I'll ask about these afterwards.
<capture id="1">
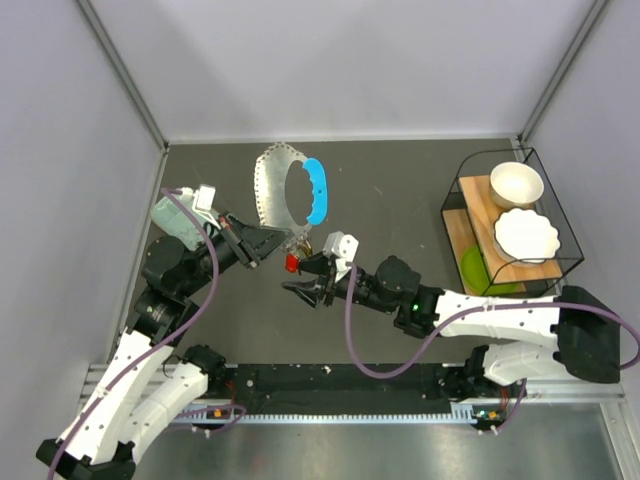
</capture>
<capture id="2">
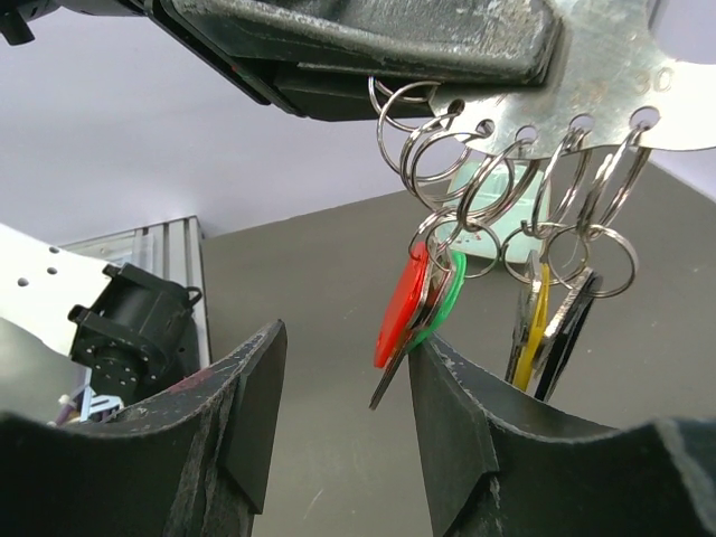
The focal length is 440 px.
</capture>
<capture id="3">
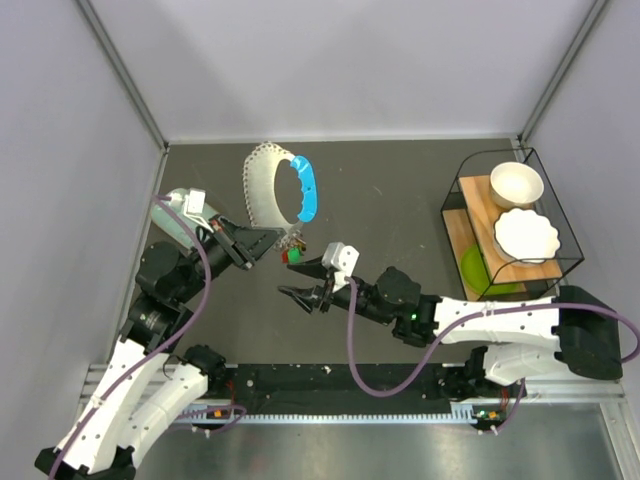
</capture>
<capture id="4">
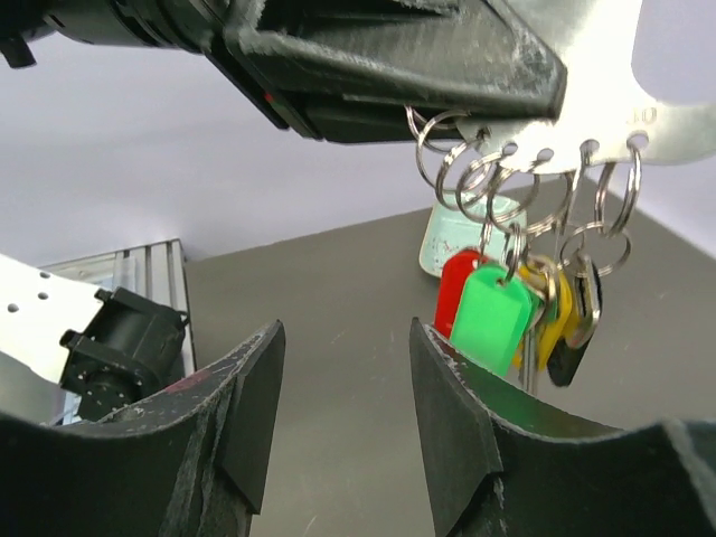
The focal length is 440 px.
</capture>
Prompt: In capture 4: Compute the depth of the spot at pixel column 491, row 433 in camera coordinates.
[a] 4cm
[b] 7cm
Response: [b] 7cm

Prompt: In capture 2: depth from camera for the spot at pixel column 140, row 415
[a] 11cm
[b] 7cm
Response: [b] 7cm

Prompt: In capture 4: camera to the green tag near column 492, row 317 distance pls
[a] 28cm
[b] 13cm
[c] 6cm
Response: [b] 13cm

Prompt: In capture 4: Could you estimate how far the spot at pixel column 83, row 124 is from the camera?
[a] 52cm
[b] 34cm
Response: [a] 52cm

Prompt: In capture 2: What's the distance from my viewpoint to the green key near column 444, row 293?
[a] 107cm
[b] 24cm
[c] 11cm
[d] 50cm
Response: [c] 11cm

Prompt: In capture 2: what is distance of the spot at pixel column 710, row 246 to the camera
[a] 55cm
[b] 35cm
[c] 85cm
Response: [a] 55cm

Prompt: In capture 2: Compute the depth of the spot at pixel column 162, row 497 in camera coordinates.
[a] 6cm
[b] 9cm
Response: [a] 6cm

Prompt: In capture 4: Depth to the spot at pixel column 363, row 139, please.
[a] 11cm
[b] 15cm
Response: [b] 15cm

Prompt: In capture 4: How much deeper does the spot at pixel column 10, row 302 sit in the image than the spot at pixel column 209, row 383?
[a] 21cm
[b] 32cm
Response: [a] 21cm

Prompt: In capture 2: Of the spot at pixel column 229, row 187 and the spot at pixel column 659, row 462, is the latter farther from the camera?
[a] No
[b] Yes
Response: [a] No

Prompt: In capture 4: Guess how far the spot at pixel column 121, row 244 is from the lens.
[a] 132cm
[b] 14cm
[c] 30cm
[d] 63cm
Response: [d] 63cm

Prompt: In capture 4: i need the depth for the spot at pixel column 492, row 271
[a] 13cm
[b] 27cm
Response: [a] 13cm

